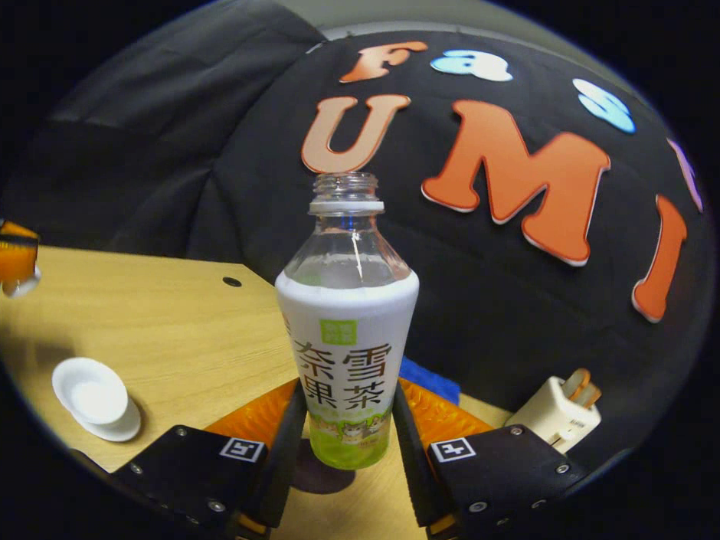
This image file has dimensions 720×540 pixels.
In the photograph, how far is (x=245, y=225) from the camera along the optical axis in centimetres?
70.1

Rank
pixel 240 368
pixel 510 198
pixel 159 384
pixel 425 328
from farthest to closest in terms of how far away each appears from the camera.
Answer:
pixel 425 328 → pixel 510 198 → pixel 240 368 → pixel 159 384

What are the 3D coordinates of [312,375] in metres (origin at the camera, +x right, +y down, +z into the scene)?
(-0.019, 0.050, 0.093)

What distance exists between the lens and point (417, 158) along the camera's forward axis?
455mm

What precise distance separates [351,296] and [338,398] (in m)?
0.057

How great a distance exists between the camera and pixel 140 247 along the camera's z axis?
1.958 feet

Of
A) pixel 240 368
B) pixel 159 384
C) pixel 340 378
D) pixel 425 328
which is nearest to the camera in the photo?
pixel 340 378

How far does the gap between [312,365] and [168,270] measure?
1.948 feet

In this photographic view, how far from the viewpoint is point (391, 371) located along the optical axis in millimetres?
97

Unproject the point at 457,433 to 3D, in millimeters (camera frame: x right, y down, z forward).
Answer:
(42, 76, 74)

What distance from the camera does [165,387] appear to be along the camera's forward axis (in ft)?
0.627

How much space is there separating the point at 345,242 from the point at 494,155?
1.543ft

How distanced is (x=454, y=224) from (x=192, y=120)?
0.886m

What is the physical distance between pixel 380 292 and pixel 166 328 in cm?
39.5

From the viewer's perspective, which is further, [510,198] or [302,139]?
[302,139]

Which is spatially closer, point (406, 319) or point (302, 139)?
point (406, 319)

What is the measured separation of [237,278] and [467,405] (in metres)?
0.674

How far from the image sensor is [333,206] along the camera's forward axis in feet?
0.279

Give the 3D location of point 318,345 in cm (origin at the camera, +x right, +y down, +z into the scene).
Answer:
(-1.5, 3.1, 8.4)

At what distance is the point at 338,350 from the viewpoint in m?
0.083

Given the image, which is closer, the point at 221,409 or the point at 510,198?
the point at 221,409

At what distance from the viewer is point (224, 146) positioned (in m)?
0.715

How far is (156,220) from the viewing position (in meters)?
0.588
